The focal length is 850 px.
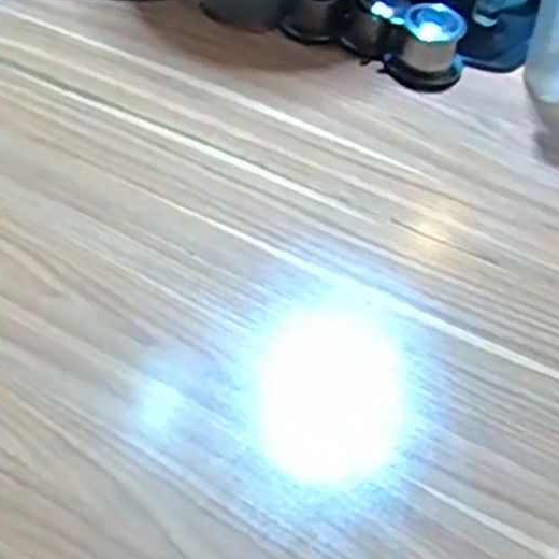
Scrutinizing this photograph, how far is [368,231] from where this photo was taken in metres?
0.813

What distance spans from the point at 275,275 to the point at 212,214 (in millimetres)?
97

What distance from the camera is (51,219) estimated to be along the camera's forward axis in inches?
30.86

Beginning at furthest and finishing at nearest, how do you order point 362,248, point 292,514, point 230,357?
1. point 362,248
2. point 230,357
3. point 292,514

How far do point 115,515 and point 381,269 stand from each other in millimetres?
329

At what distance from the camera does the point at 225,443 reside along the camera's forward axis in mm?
643

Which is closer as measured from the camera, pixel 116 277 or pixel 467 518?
pixel 467 518

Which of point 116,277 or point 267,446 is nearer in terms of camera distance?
point 267,446

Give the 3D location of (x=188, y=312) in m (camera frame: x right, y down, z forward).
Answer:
(-0.078, 0.028, 0.727)

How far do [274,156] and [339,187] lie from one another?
78 millimetres

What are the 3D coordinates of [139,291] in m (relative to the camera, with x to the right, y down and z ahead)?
(-0.123, 0.011, 0.736)

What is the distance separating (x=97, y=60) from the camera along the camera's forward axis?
3.157 ft

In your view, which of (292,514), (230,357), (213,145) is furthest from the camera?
(213,145)

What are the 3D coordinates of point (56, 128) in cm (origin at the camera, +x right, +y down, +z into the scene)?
(-23.2, -15.7, 87.0)

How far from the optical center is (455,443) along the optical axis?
663mm

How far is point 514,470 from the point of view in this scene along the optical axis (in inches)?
25.67

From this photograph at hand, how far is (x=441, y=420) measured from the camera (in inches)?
26.60

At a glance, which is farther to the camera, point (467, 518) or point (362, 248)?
point (362, 248)

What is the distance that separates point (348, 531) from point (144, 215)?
358 mm

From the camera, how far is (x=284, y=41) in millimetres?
1031

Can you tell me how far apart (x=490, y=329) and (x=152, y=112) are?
0.429 metres

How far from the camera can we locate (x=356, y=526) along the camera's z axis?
1.990ft

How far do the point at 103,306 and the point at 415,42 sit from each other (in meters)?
0.501
